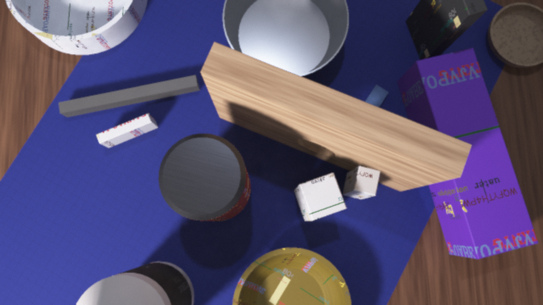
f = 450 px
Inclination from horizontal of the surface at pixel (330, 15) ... 72 degrees
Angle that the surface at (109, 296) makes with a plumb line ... 32 degrees
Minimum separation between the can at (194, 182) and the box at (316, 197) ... 4.4 centimeters
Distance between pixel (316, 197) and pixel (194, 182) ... 10.7 centimeters
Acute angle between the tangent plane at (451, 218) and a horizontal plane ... 90 degrees
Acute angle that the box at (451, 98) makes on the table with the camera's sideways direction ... 76 degrees
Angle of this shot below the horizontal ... 81 degrees
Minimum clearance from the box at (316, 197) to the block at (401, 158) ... 2.0 centimeters
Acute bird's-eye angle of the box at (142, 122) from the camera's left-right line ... 23 degrees
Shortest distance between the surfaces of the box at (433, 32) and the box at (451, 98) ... 1.3 centimeters
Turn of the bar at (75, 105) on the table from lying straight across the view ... 12 degrees
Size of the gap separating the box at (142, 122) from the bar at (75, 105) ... 2.1 centimeters
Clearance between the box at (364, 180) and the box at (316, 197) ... 1.4 centimeters
